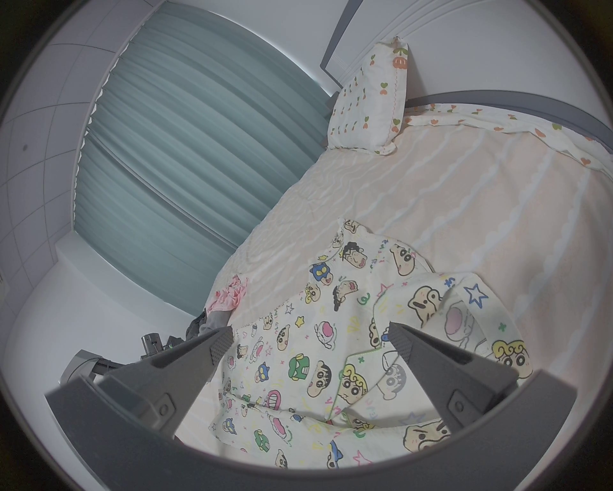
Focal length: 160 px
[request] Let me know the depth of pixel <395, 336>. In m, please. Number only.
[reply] 0.08
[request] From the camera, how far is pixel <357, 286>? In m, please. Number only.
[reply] 0.25
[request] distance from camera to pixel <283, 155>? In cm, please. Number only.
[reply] 133
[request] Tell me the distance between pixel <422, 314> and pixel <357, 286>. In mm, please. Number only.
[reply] 109
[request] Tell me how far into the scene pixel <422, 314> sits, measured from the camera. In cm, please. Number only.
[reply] 15
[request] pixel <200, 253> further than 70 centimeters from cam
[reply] yes
